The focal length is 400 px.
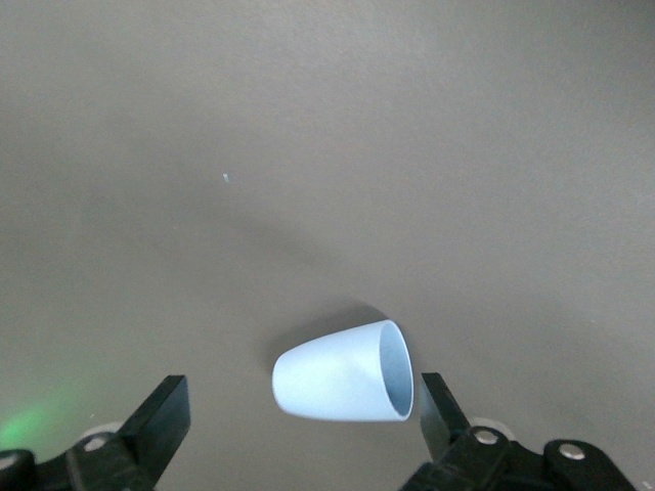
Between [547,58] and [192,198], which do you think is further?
[192,198]

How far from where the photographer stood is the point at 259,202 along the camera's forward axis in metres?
0.360

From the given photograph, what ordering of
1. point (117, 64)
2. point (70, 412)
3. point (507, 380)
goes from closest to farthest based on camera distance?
1. point (507, 380)
2. point (117, 64)
3. point (70, 412)

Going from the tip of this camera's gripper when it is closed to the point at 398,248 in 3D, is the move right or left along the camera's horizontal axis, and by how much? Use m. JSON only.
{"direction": "right", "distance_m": 0.068}

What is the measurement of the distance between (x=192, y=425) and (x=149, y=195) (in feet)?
0.822

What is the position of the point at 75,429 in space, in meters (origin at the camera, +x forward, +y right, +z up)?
(0.482, -0.314, -0.220)

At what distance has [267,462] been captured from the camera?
41.5 centimetres

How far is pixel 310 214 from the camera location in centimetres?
35.0

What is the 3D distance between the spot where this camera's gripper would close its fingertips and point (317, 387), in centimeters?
14.5

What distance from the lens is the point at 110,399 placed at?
45.7cm

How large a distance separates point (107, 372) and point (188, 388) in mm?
106

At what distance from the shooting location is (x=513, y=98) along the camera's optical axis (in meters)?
0.291

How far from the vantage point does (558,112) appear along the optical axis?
0.285 m

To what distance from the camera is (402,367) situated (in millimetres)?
335

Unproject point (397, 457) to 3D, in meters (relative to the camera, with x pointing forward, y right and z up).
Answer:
(0.374, 0.063, -0.197)

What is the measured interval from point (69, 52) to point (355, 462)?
0.487 m

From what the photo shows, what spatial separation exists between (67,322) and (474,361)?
17.33 inches

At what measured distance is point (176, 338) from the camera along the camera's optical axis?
0.415m

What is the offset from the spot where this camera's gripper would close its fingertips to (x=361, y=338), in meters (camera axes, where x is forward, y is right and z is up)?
(0.137, 0.034, -0.005)

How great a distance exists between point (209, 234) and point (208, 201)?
0.032m

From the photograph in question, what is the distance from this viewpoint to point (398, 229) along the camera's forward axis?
13.10 inches

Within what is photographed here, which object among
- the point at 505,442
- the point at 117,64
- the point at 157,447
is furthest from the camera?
the point at 117,64

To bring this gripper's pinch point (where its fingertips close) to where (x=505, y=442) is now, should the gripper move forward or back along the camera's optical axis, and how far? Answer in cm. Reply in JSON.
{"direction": "back", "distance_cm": 6.2}

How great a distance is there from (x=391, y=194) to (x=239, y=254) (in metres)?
0.153

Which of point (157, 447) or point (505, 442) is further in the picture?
point (157, 447)

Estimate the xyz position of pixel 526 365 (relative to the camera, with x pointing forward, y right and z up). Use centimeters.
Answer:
(32.7, 16.3, -9.6)
